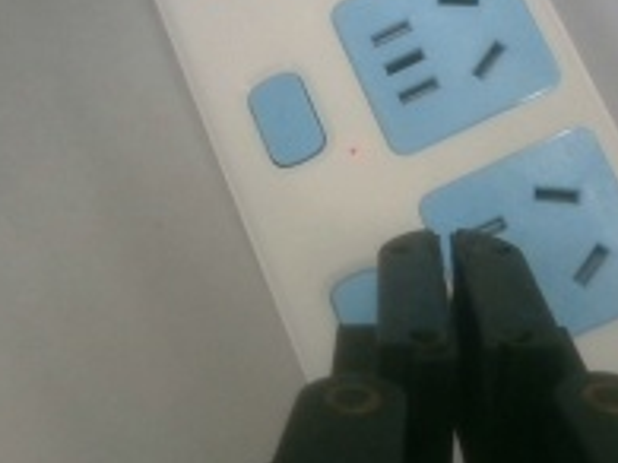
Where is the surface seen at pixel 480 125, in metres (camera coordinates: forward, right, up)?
(0.124, 0.032, 0.019)

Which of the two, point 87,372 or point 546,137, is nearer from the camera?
point 546,137

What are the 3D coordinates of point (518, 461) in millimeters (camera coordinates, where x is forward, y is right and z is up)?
(74, 23, -26)

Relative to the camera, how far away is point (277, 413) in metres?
0.15

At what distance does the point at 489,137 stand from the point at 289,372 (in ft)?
0.23

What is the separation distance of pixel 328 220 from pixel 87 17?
0.308 ft

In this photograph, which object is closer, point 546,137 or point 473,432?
point 473,432

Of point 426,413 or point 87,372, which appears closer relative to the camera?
point 426,413

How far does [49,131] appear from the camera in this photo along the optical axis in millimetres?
178

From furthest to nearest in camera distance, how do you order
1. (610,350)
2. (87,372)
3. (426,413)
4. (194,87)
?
(87,372) → (194,87) → (610,350) → (426,413)

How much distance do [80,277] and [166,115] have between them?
0.144 ft

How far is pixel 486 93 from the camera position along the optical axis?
4.89 inches

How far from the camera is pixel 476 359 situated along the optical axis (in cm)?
7.6

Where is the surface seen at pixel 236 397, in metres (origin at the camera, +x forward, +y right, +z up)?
(0.158, -0.016, -0.038)

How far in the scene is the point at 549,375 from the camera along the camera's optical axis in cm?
7.1

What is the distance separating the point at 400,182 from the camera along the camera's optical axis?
0.13m

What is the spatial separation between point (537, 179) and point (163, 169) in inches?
3.56

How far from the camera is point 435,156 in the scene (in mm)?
125

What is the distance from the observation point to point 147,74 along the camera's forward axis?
17.4 centimetres

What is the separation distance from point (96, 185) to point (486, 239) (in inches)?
4.37

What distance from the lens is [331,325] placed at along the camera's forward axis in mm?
126

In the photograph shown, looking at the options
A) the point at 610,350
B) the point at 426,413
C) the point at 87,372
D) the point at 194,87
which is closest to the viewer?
the point at 426,413

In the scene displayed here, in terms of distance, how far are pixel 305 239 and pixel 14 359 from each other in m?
0.09
